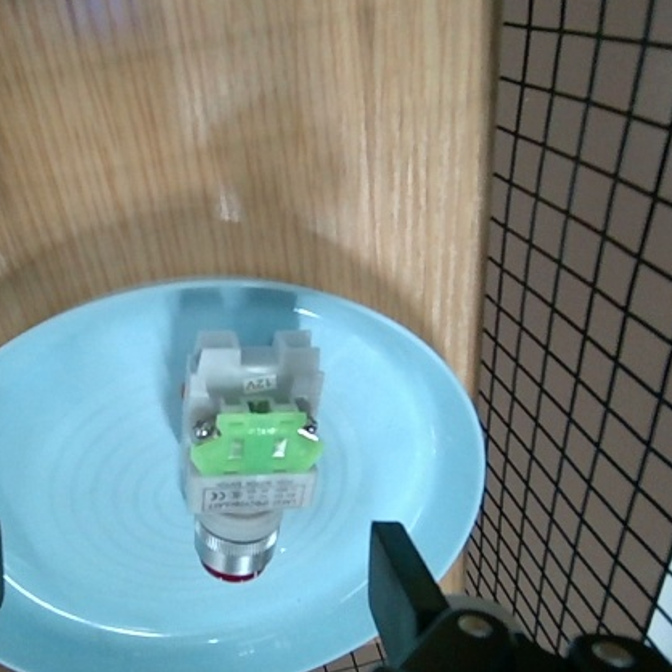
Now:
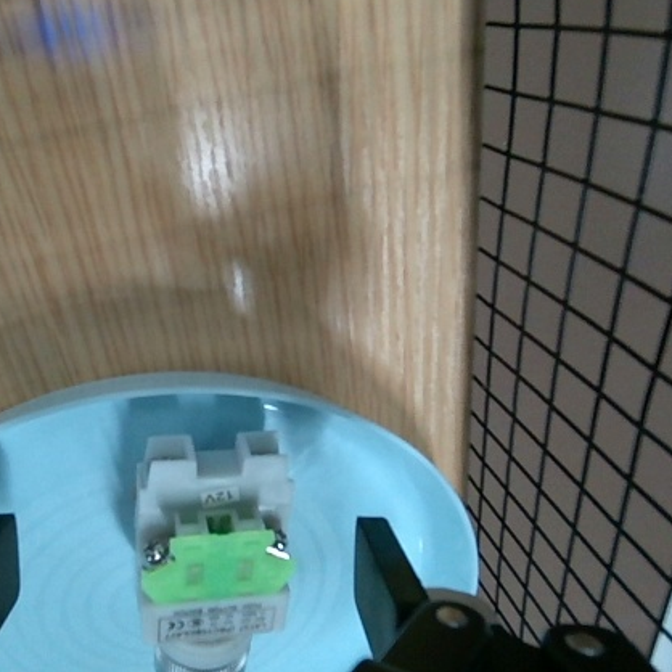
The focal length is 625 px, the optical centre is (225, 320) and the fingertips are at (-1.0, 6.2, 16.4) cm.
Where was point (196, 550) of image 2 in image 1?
[239, 426]
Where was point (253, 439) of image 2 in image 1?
[289, 337]
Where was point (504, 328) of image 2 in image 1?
[515, 245]
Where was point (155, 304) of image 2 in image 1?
[207, 215]
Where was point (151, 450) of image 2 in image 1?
[201, 342]
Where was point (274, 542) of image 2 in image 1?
[305, 425]
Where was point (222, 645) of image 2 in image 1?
[257, 518]
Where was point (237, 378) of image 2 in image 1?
[275, 283]
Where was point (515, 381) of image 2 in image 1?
[522, 292]
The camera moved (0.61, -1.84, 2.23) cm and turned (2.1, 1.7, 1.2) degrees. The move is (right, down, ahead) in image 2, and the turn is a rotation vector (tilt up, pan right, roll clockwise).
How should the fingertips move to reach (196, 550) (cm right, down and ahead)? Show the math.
Same point in image 1: (239, 426)
Lens distortion: small
With the camera's turn undone = (239, 426) rotated by (-2.1, -1.7, -1.2) degrees = (223, 450)
Shift in y = 450 - 550 = -100 px
Pixels from centre = 450 - 320 = 130 px
Depth = (focal length * move down - pixels from centre * move ahead) / shift = (625 * (-1.84) - 130 * 2.23) / (-100) = (-1150 - 289.9) / (-100) = -1439.9 / (-100) = 14.4 cm
Right of the camera = (x - centre x) * depth / focal length = (196 - 225) * 14.4 / 625 = -0.7 cm
Down from the camera = (y - centre y) * depth / focal length = (550 - 320) * 14.4 / 625 = 5.3 cm
Offset = (right, down, depth) - fingertips = (-0.7, 5.3, 14.4) - (-1.0, 6.2, 16.4) = (0.3, -0.9, -2.0) cm
Is that point where the fingertips would close? maybe
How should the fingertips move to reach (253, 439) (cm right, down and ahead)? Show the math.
Same point in image 1: (289, 337)
Lens distortion: small
With the camera's turn undone = (289, 337) rotated by (-2.1, -1.7, -1.2) degrees = (271, 359)
Shift in y = 359 - 439 = -80 px
Pixels from centre = 359 - 320 = 39 px
Depth = (focal length * move down - pixels from centre * move ahead) / shift = (625 * (-1.84) - 39 * 2.23) / (-80) = (-1150 - 86.97) / (-80) = -1236.97 / (-80) = 15.5 cm
Right of the camera = (x - centre x) * depth / focal length = (253 - 225) * 15.5 / 625 = 0.7 cm
Down from the camera = (y - centre y) * depth / focal length = (439 - 320) * 15.5 / 625 = 3.0 cm
Offset = (right, down, depth) - fingertips = (0.7, 3.0, 15.5) - (-1.0, 6.2, 16.4) = (1.7, -3.2, -0.9) cm
Is that point where the fingertips would close? no
